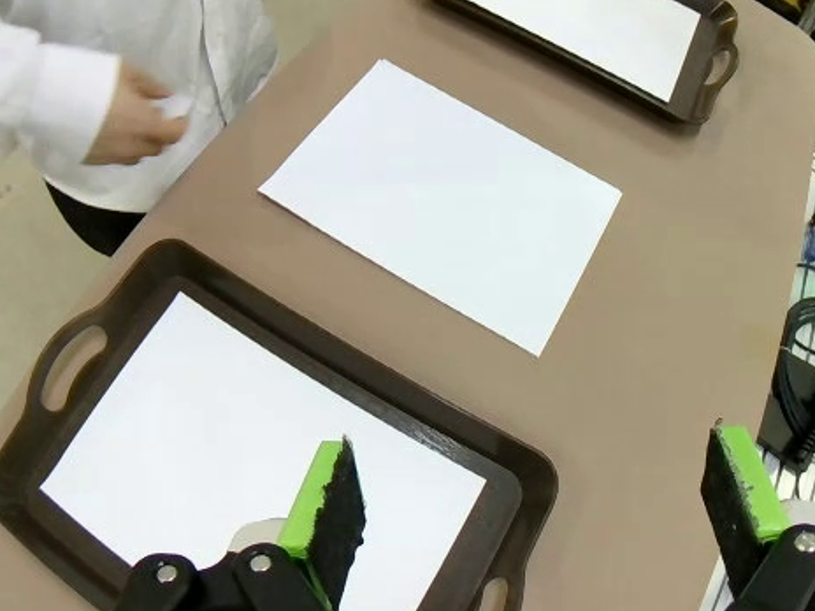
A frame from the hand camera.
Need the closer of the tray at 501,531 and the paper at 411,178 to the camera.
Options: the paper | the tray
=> the tray
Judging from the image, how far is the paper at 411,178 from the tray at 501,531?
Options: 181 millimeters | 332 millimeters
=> 332 millimeters
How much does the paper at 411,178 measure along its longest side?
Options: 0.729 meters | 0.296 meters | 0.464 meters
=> 0.296 meters
